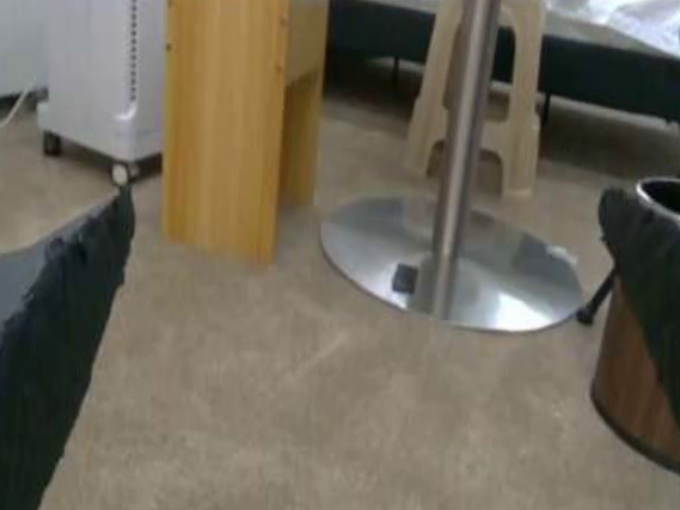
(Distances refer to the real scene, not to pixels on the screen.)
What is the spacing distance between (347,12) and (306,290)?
1488mm

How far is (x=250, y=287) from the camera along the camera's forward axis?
1062mm

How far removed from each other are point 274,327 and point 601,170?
1.452 meters

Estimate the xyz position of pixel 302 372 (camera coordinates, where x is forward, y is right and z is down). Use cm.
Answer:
(87.1, -5.8, 12.9)

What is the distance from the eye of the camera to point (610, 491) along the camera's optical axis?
29.52 inches

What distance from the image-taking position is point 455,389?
0.882m

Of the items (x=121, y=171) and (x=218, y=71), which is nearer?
(x=218, y=71)

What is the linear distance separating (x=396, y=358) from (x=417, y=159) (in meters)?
0.909

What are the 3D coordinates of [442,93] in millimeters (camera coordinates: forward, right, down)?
(1700, 297, -357)

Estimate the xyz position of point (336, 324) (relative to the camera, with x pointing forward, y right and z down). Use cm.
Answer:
(99.2, -0.9, 8.7)

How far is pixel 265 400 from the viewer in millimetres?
803

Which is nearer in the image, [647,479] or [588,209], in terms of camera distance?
[647,479]

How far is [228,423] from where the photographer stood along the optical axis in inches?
29.80

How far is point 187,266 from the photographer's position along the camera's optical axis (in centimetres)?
108.7

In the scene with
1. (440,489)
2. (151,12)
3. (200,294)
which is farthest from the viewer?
(151,12)

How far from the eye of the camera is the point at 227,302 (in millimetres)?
1002

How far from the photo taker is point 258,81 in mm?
1040

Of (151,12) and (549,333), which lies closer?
(549,333)

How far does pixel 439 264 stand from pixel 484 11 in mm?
385

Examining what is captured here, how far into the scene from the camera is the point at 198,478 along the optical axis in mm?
676

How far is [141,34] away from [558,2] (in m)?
1.361

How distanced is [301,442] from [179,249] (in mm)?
511

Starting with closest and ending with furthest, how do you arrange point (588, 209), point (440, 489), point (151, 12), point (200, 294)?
point (440, 489) → point (200, 294) → point (151, 12) → point (588, 209)
